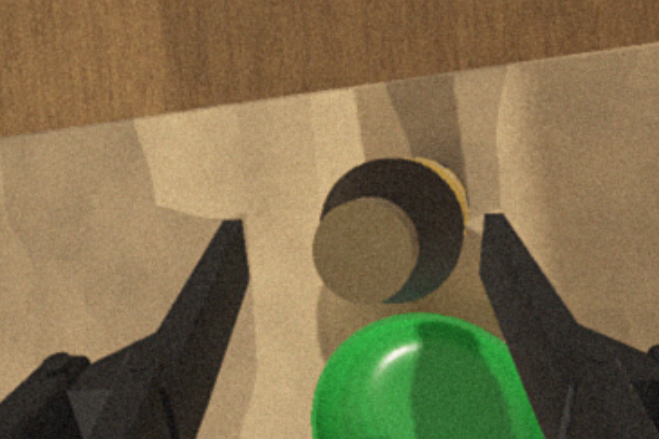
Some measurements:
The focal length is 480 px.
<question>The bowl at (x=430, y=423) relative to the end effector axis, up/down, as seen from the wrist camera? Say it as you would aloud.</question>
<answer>down by sixteen centimetres</answer>
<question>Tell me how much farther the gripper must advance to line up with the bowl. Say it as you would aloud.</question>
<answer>seven centimetres</answer>
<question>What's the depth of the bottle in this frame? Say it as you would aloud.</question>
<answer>fourteen centimetres</answer>
